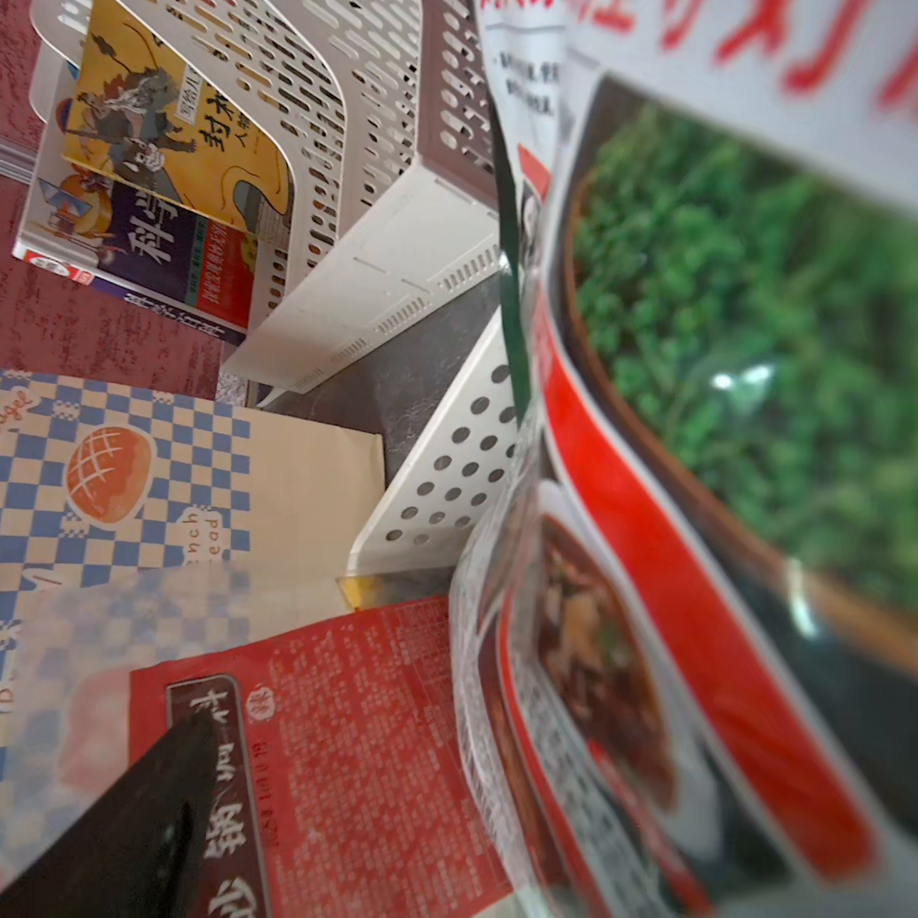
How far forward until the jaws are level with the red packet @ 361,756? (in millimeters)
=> 47 mm
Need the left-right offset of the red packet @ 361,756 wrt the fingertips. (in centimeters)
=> Left 1.7 cm
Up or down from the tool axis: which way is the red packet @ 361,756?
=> Down
